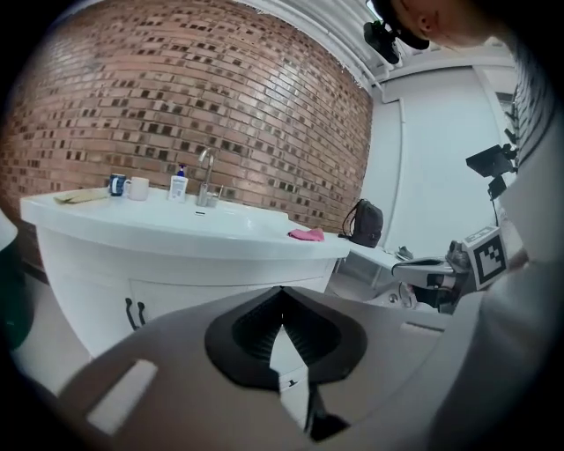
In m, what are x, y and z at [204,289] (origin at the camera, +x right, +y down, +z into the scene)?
(-0.188, 0.159, 0.278)

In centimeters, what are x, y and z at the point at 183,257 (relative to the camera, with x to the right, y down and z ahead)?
(-20.9, 7.1, 24.1)

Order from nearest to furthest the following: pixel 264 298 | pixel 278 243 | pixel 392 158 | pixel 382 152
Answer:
pixel 264 298, pixel 278 243, pixel 392 158, pixel 382 152

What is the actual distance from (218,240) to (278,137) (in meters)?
0.759

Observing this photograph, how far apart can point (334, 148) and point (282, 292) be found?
3.917 ft

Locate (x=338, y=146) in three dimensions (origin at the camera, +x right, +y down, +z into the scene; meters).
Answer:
(0.484, -0.665, 0.994)

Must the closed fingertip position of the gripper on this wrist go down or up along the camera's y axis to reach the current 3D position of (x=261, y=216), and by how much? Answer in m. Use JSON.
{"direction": "up", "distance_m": 0.098}

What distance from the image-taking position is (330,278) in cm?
96.0

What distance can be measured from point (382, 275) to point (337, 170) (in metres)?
1.022

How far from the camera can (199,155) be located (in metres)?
0.561

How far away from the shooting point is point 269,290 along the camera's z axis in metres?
0.096

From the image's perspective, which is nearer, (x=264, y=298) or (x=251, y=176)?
(x=264, y=298)

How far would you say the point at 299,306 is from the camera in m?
0.081

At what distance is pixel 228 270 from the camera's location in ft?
0.978

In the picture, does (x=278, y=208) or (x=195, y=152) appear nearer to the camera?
(x=195, y=152)

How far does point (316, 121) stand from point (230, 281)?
1.116 meters

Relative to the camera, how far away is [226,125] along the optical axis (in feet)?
1.899

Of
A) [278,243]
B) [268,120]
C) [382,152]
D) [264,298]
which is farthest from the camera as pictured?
[382,152]

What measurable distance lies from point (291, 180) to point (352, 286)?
35.41 inches

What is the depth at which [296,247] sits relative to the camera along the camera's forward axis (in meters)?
0.333

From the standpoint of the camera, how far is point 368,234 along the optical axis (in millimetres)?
815

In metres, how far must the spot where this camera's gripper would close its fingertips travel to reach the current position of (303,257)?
0.253

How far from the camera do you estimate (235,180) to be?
26.98 inches

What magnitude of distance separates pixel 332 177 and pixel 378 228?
54.2cm

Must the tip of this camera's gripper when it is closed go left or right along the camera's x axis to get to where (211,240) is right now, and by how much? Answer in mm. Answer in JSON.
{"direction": "left", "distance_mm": 138}

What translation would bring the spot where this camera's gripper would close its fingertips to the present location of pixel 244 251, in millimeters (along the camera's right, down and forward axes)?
(-86, 3, 156)
